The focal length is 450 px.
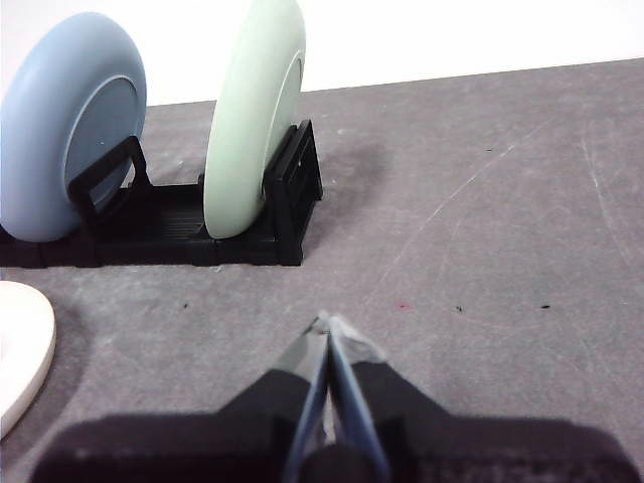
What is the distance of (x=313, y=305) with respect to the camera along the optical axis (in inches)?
12.61

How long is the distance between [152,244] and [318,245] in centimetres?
13.8

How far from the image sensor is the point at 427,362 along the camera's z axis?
0.872ft

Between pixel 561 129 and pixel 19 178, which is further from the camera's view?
pixel 561 129

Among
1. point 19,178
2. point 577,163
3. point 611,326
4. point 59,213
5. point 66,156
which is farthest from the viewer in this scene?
point 577,163

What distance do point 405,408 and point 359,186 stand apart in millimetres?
384

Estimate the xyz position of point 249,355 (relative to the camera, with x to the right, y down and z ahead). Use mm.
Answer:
(-52, 73, 289)

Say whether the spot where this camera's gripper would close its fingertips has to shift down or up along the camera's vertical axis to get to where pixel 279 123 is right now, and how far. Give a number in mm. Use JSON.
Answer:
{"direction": "up", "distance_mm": 111}

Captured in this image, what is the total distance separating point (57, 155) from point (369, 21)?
514 millimetres

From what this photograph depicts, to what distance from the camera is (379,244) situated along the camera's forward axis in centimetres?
37.0

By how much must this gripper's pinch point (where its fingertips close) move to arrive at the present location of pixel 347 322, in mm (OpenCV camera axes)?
(12, 29, 168)

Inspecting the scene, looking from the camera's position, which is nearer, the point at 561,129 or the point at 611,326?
the point at 611,326

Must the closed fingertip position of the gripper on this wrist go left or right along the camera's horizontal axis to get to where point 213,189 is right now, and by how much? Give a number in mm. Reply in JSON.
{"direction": "left", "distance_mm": 75}

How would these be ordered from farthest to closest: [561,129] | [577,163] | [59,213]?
[561,129], [577,163], [59,213]

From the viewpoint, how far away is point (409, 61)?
2.331 feet

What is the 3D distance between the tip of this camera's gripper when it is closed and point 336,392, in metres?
0.026

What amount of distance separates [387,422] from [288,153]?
0.300 metres

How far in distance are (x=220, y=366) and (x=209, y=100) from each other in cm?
60.7

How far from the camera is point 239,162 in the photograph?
288mm

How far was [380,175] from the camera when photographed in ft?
1.543

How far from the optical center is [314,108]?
67.3 centimetres

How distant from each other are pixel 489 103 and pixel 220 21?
426 mm

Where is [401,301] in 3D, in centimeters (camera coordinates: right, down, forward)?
(4.9, 4.2, 31.1)

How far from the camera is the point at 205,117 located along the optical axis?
70.4 centimetres

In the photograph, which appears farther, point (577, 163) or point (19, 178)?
point (577, 163)

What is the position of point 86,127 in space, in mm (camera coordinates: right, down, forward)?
(-188, -87, 352)

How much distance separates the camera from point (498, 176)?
43.4 cm
